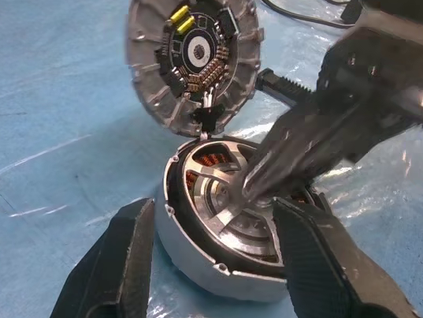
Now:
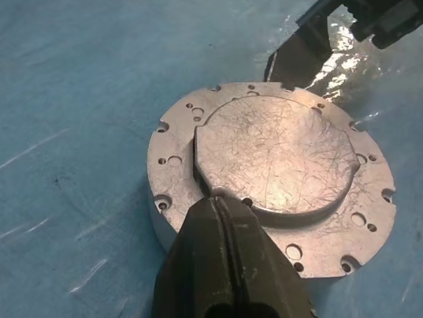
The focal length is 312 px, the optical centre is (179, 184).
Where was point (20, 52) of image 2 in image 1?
[60, 62]
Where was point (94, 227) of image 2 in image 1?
[102, 218]
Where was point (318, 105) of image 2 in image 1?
moved
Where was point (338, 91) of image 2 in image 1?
hidden
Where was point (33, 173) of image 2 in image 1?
[59, 167]
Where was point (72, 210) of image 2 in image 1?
[86, 201]
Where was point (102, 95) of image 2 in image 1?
[123, 112]
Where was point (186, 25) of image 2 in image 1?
hidden
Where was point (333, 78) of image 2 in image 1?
hidden
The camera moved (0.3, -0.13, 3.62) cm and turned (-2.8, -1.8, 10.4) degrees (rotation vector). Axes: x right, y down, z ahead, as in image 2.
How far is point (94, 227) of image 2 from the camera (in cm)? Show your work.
In image 1: (102, 218)
Lens distortion: small
Without the rotation = (102, 218) rotated by (2.8, 1.8, -10.4) degrees = (119, 215)
Parallax in x = 119 - 94 = 25 px
Pixels from centre = 119 - 179 = -60 px
Depth = (focal length × move right - pixels from centre × move ahead) / parallax = (312 × 0.3 - (-60) × 3.62) / 25 = (93.6 - (-217.2)) / 25 = 310.8 / 25 = 12.4 cm
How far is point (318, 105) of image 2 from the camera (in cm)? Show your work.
In image 1: it moved, so can't triangulate
Estimated depth ≈ 14.3 cm
